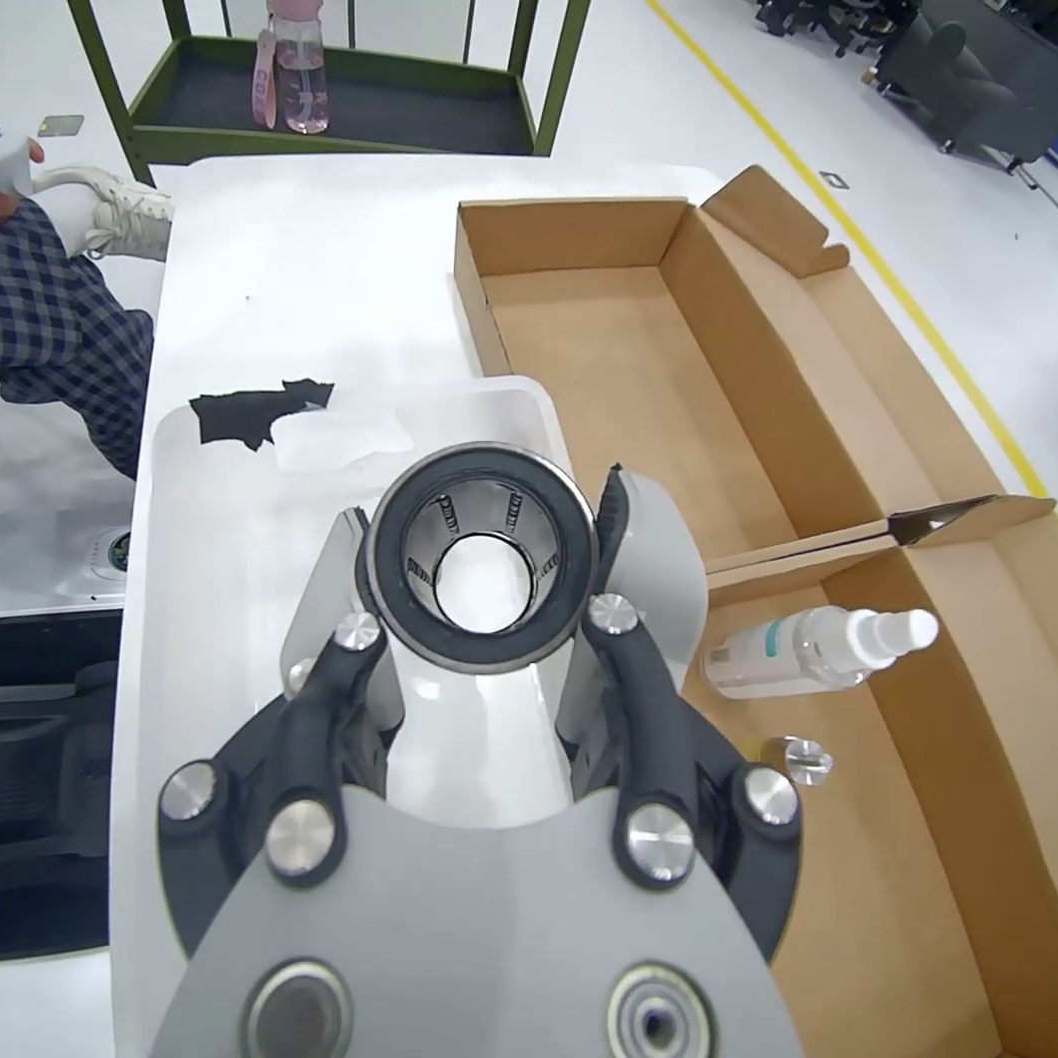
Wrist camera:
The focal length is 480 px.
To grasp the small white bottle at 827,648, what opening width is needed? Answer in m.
0.039m
